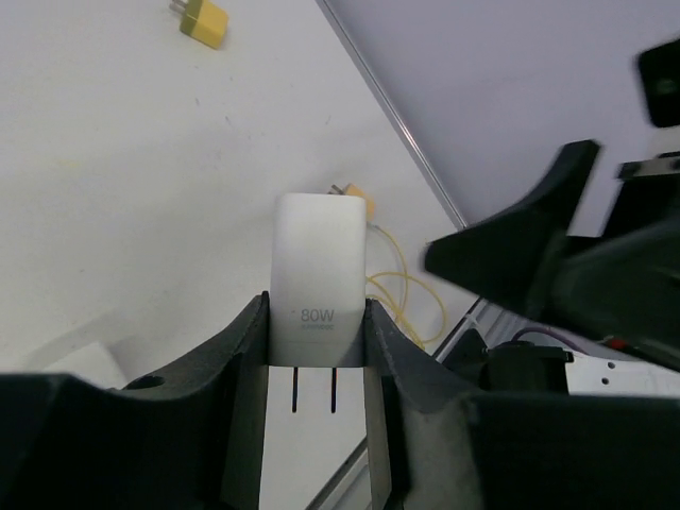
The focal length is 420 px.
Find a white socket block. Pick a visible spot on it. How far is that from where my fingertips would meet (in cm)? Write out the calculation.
Where the fingertips would meet: at (321, 307), depth ≈ 14.9 cm
White socket block: at (317, 294), depth ≈ 13.0 cm
Forward = object depth - fingertip depth = 13.0 - 14.9 = -1.9 cm
Right of the fingertips ≈ -0.1 cm
Down from the fingertips ≈ -0.6 cm
Distance = √(forward² + right² + down²) = √((-1.9)² + (-0.1)² + (-0.6)²) = 2.0 cm
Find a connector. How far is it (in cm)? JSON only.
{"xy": [204, 20], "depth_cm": 45.9}
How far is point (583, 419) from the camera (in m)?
0.032
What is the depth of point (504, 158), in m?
0.639
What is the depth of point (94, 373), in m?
0.310
